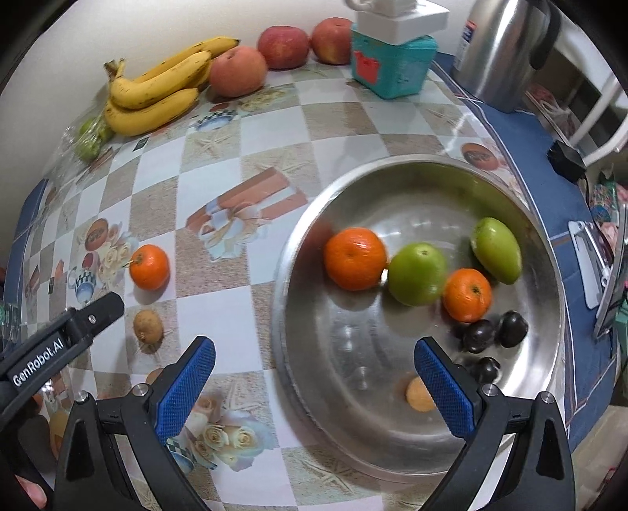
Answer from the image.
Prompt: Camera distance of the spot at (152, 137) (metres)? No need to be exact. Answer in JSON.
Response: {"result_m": 0.22}

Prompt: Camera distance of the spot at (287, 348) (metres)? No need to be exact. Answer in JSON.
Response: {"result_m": 0.13}

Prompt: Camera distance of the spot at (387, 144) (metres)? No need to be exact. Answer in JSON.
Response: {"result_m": 0.19}

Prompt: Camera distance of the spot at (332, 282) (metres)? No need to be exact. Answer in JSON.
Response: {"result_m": 0.16}

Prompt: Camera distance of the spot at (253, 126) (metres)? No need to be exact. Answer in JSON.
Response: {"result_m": 0.21}

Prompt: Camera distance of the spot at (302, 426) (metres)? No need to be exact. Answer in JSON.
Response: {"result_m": 0.14}

